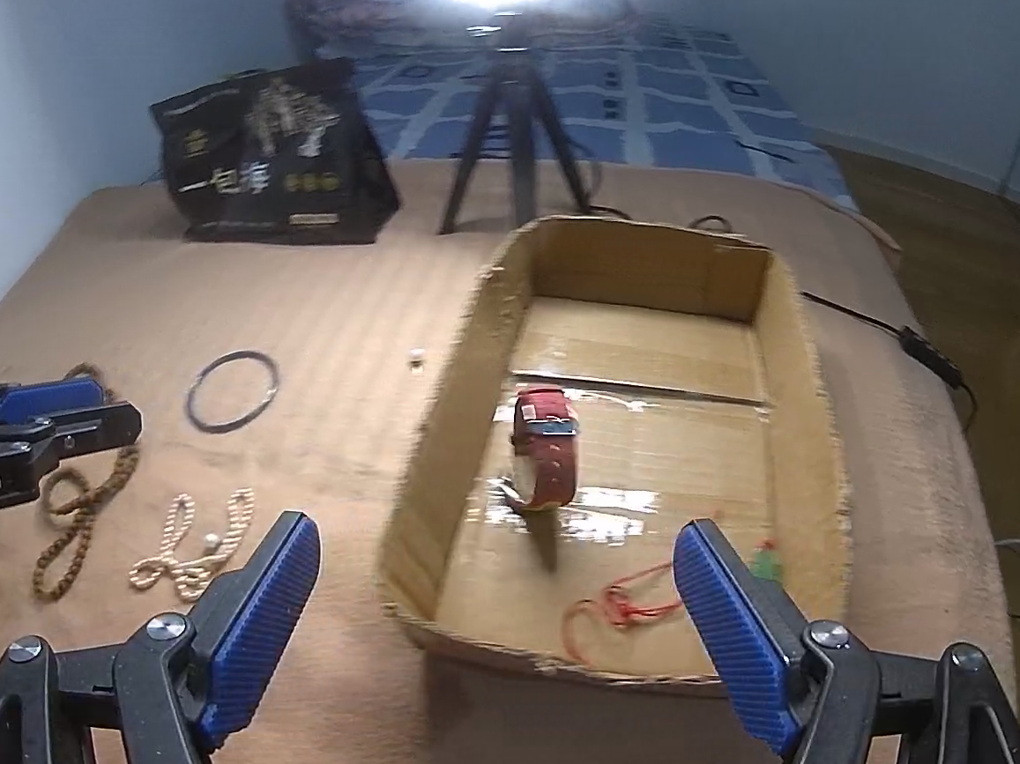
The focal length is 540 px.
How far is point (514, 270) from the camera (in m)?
0.338
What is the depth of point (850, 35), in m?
1.111
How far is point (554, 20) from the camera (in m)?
0.920
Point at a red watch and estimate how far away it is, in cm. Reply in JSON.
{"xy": [547, 456], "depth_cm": 22.8}
